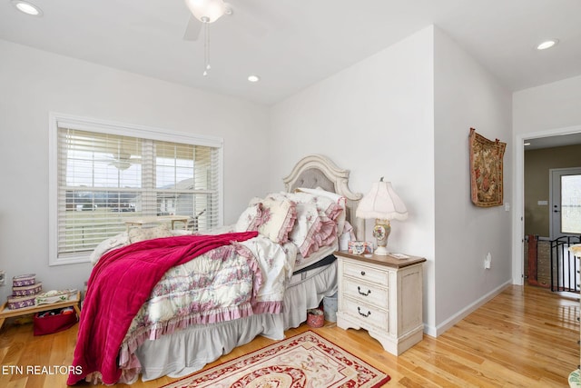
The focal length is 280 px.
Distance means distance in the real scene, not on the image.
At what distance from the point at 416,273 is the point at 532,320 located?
4.79ft

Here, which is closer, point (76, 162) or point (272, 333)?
point (272, 333)

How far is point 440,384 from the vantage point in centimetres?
176

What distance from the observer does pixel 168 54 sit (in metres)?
2.93

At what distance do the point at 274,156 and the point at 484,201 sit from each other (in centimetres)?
286

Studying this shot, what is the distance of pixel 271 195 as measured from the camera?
11.1ft

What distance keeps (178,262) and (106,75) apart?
2607 mm

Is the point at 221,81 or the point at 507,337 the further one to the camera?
the point at 221,81

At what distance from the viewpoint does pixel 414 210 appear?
8.34 ft

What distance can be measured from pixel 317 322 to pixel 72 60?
3.73 m

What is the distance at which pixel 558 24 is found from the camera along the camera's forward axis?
7.89 feet

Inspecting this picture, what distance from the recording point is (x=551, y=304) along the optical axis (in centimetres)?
305

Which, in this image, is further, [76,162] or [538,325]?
[76,162]

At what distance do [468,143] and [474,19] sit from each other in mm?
1099

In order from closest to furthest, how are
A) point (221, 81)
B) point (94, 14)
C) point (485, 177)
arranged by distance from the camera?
point (94, 14)
point (485, 177)
point (221, 81)

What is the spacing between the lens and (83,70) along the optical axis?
3070 mm

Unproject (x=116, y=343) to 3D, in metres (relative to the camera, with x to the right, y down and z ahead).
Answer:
(-1.02, 0.87, 1.63)

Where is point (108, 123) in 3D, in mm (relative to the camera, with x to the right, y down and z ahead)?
(-2096, -816, 3193)

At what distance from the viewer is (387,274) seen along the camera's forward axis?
7.11ft

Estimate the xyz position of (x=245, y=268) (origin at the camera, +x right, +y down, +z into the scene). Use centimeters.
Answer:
(-34, 57, 212)

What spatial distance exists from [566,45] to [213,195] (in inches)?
171

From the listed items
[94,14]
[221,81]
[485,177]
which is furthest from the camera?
[221,81]

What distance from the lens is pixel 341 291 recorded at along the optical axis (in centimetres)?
254
